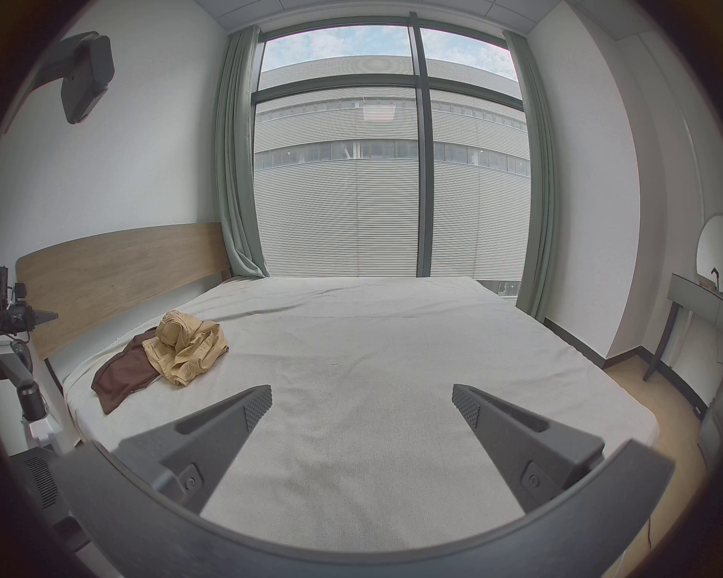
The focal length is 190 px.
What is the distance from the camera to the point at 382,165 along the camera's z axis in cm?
134.5

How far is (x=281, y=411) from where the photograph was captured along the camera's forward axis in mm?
368

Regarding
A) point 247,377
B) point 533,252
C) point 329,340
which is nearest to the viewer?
point 247,377

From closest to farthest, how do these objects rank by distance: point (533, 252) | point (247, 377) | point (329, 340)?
point (247, 377), point (329, 340), point (533, 252)

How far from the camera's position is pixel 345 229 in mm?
1476

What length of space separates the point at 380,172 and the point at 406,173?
0.21m

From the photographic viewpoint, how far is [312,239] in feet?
4.89

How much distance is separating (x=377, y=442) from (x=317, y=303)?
0.73 metres

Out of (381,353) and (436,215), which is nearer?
(381,353)

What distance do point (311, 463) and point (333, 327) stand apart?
0.49 metres

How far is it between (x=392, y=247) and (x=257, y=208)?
1149mm

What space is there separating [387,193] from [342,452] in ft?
5.06

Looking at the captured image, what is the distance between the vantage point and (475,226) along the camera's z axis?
53.30 inches

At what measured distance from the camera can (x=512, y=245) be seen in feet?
4.48

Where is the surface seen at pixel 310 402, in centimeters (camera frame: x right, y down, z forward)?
(-11.4, 25.5, 39.5)

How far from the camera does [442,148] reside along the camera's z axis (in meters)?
1.20

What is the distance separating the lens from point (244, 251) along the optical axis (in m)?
1.39

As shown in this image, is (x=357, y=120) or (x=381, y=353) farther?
(x=357, y=120)

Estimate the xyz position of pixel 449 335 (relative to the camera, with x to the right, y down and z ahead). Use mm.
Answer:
(313, 161, 646)

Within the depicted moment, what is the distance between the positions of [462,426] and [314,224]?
1.50 metres

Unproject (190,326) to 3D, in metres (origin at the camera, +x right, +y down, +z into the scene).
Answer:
(-0.560, 0.120, 0.510)

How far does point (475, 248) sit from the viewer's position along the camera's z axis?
1401 mm

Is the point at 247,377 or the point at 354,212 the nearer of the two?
the point at 247,377
